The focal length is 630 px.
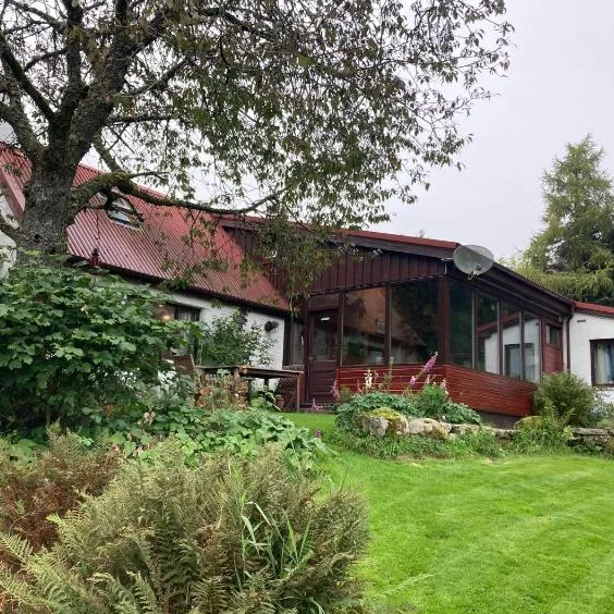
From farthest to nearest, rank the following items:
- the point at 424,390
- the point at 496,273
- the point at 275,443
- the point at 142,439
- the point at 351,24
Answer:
the point at 496,273 > the point at 424,390 > the point at 351,24 > the point at 142,439 > the point at 275,443

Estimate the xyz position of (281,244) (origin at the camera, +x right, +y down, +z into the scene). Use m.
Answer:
(-0.37, -0.92, 9.16)

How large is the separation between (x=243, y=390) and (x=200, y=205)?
9.14ft

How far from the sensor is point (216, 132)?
7.84 m

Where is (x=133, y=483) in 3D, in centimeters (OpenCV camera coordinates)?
(-63, 64, 225)

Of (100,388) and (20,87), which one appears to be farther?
(20,87)

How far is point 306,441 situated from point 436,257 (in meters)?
7.79

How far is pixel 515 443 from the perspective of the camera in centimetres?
1002

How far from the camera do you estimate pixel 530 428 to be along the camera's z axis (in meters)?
10.9

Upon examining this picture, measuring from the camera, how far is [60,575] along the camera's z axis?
6.69 feet

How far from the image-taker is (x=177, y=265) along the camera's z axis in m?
10.0

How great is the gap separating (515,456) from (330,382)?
6.25 meters

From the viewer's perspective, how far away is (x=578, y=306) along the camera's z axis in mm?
17663

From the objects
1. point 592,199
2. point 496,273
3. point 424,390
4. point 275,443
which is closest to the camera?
point 275,443

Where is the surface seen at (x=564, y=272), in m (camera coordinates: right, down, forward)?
(11.94, -1.59, 28.95)

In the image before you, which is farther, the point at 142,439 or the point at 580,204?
the point at 580,204

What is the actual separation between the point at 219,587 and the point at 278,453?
0.64 m

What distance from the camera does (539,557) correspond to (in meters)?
4.21

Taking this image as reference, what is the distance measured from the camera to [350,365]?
14283 mm

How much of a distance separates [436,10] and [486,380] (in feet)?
27.1

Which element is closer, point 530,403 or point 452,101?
point 452,101

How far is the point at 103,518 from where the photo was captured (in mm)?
2118

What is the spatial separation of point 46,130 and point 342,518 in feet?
27.8
